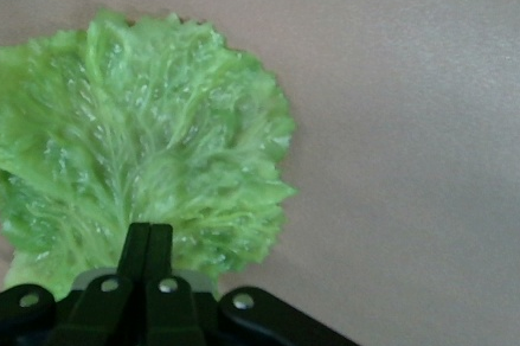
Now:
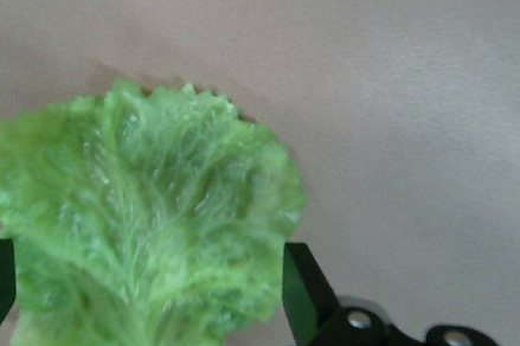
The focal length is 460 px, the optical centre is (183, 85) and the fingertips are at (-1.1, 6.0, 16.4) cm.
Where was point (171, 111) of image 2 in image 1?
[156, 41]
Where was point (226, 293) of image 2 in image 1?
[220, 232]
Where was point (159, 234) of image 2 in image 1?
[148, 166]
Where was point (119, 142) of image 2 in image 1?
[103, 74]
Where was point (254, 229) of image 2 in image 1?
[243, 157]
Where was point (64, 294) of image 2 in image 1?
[57, 233]
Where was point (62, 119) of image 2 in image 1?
[44, 55]
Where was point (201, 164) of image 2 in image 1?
[189, 94]
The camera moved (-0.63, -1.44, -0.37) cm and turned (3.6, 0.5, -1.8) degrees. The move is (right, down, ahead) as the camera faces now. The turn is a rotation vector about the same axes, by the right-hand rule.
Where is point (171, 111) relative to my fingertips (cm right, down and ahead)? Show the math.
Same point in image 1: (156, 41)
Lens distortion: small
With the camera's turn undone = (156, 41) rotated by (-3.6, -0.5, 1.8) degrees = (153, 69)
Disparity in y = 69 − 111 = -42 px
Pixels from centre = 69 − 85 = -16 px
Depth = (focal length × move down − pixels from centre × move ahead) / disparity = (460 × (-1.44) − (-16) × (-0.37)) / (-42) = (-662.4 − 5.92) / (-42) = -668.32 / (-42) = 15.9 cm
Right of the camera = (x − centre x) × depth / focal length = (171 − 183) × 15.9 / 460 = -0.4 cm
Down from the camera = (y − centre y) × depth / focal length = (111 − 85) × 15.9 / 460 = 0.9 cm
From the fingertips = (right, down, depth) − fingertips = (-0.4, 0.9, 15.9) − (-1.1, 6.0, 16.4) = (0.7, -5.1, -0.5) cm
Would closing now pinch that exact spot? no
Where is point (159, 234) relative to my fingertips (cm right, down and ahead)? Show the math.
Same point in image 1: (148, 166)
Lens distortion: small
With the camera's turn undone = (148, 166) rotated by (-3.6, -0.5, 1.8) degrees = (140, 195)
Disparity in y = 195 − 234 = -39 px
Pixels from centre = 195 − 85 = 110 px
Depth = (focal length × move down − pixels from centre × move ahead) / disparity = (460 × (-1.44) − 110 × (-0.37)) / (-39) = (-662.4 − (-40.7)) / (-39) = -621.7 / (-39) = 15.9 cm
Right of the camera = (x − centre x) × depth / focal length = (159 − 183) × 15.9 / 460 = -0.8 cm
Down from the camera = (y − centre y) × depth / focal length = (234 − 85) × 15.9 / 460 = 5.2 cm
From the fingertips = (right, down, depth) − fingertips = (-0.8, 5.2, 15.9) − (-1.1, 6.0, 16.4) = (0.3, -0.8, -0.5) cm
Would closing now pinch that exact spot? yes
